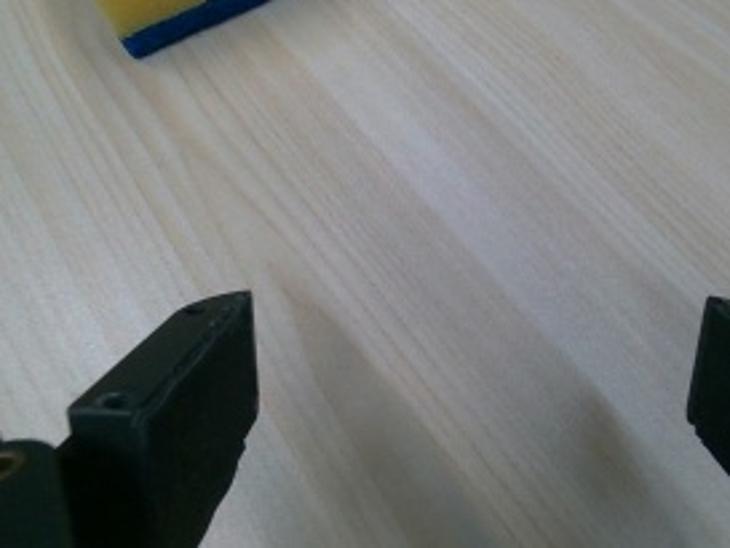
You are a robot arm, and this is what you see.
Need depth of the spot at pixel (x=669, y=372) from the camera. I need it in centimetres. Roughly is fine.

12 cm or so.

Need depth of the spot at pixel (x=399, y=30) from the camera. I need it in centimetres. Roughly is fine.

Its depth is about 16 cm.

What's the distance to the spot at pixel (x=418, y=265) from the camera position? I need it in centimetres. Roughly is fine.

14 cm or so.

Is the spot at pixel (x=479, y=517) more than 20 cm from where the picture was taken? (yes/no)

No

